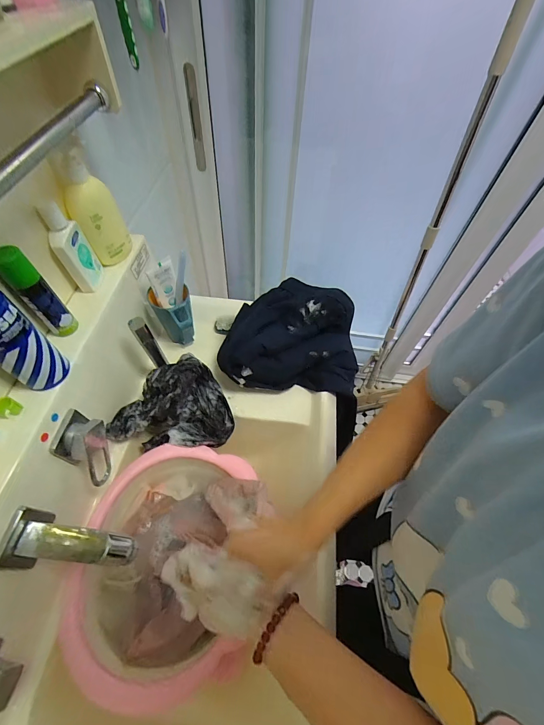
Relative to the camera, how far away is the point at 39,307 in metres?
0.397

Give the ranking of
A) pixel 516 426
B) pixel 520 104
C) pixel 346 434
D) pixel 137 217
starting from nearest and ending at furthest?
pixel 516 426 < pixel 346 434 < pixel 520 104 < pixel 137 217

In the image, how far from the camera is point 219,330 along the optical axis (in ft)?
2.127

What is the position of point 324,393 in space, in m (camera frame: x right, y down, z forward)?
(0.096, 0.056, 0.577)

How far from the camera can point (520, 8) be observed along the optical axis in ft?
1.892

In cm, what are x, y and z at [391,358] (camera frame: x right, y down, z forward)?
(55.8, -1.7, 147.0)

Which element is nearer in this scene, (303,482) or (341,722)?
(341,722)

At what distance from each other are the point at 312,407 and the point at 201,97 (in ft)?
2.399

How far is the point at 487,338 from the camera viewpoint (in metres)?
0.249

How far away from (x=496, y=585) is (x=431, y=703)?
0.130 m

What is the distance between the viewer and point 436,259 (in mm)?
1058

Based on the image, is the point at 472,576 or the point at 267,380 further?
the point at 267,380

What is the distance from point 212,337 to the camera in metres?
0.661

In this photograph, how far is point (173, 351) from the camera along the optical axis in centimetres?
62.7

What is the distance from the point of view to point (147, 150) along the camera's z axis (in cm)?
76.8

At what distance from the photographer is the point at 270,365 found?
1.768 ft

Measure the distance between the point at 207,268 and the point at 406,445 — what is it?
96.5cm

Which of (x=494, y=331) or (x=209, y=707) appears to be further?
(x=209, y=707)

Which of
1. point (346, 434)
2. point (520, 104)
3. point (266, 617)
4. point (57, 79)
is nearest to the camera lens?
point (266, 617)

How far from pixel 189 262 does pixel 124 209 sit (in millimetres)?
246

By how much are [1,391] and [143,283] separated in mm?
274

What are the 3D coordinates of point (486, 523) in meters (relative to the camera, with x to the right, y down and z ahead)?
(0.145, 0.109, 0.213)

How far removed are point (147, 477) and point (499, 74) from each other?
1014mm
